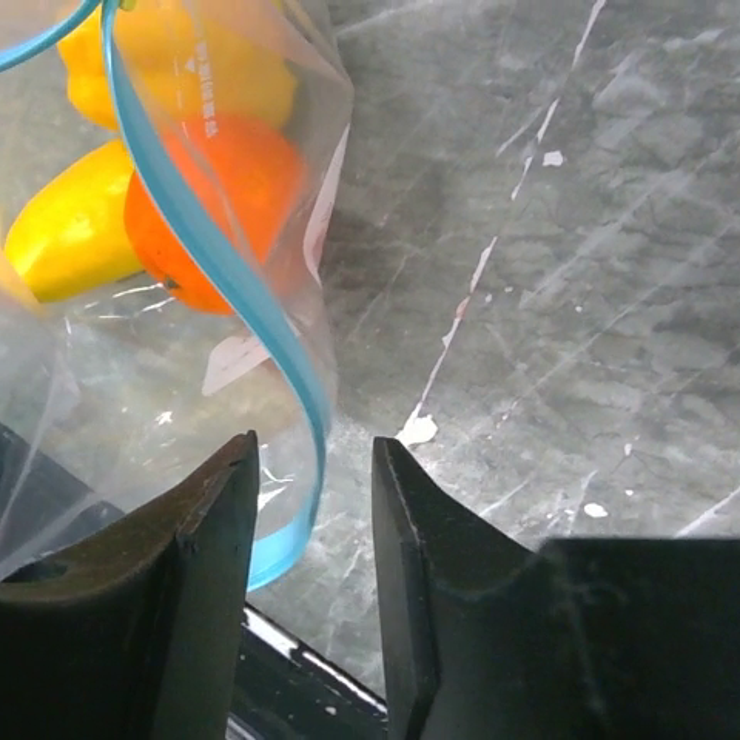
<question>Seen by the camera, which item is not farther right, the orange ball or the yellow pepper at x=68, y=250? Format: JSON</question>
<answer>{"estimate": "the yellow pepper"}</answer>
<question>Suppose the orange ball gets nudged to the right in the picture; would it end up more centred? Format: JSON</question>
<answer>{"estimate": "yes"}</answer>
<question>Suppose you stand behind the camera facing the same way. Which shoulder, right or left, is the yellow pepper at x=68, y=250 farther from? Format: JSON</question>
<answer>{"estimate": "right"}</answer>
